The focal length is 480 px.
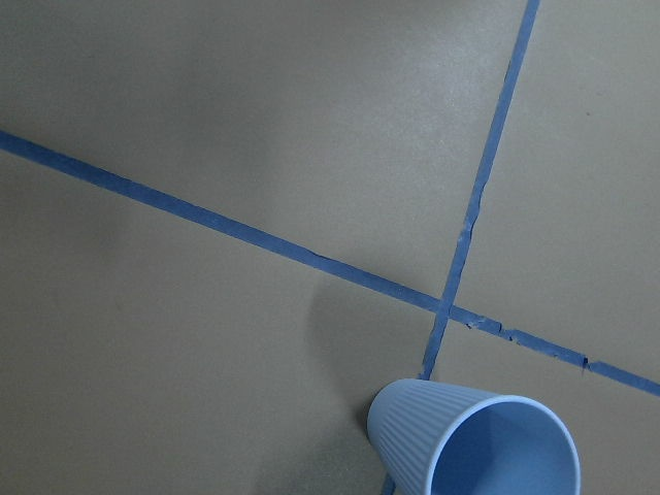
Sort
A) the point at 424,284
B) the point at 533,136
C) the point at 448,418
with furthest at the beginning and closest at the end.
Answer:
the point at 533,136 → the point at 424,284 → the point at 448,418

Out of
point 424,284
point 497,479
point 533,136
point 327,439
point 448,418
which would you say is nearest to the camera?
point 448,418

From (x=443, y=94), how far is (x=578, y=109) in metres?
0.116

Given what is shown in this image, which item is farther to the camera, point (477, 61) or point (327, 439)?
point (477, 61)

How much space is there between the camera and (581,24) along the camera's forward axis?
0.377m

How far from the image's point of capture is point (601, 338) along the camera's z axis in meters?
0.368

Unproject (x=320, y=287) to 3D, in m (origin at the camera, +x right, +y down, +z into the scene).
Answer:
(-0.007, 0.024, 0.310)

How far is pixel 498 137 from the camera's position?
35.3cm

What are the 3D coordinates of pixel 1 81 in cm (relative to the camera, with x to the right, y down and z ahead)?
(-18.4, -9.4, 26.6)

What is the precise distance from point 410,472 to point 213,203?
0.610 feet

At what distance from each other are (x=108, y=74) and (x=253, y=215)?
11.7cm

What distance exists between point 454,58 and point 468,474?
27.9 cm

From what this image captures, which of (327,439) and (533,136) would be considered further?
(533,136)

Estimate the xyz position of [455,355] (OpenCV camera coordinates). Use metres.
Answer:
(0.087, 0.073, 0.334)

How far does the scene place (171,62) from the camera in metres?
0.292

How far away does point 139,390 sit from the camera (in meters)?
0.278

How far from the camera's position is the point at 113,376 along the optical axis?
0.274 m

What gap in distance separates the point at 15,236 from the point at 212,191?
0.361 feet

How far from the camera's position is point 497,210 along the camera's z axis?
34.9cm

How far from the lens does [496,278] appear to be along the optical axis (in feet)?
1.135

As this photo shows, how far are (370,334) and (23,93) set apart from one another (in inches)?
9.89

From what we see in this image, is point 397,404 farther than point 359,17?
No

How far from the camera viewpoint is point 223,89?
299 millimetres
